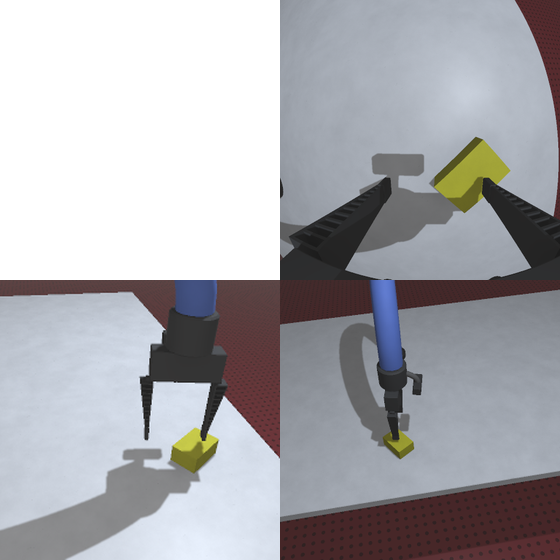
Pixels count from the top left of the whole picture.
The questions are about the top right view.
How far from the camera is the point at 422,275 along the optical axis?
9.22 inches

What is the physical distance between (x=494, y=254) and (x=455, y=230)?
0.115m

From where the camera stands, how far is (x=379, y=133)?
0.207 metres

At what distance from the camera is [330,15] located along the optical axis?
0.196 meters

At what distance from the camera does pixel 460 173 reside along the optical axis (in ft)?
0.538

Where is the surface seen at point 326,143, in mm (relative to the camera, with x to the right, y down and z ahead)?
(-157, 6, 221)

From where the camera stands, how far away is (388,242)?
229 millimetres

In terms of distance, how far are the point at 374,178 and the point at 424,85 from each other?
0.499 ft

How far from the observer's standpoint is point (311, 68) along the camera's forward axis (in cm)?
21.2

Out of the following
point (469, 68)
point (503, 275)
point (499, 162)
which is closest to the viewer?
point (499, 162)

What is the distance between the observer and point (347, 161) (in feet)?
0.718

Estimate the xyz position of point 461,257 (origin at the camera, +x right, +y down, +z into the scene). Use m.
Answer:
(0.073, 0.223, 0.217)

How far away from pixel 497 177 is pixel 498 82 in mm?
129

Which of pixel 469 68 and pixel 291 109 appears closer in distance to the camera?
pixel 469 68

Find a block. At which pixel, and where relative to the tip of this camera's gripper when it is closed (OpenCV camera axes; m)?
[470,174], offset (0.040, -0.010, 0.009)

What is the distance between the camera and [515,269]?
21.0 centimetres

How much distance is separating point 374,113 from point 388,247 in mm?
240

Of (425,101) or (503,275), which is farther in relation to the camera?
(503,275)
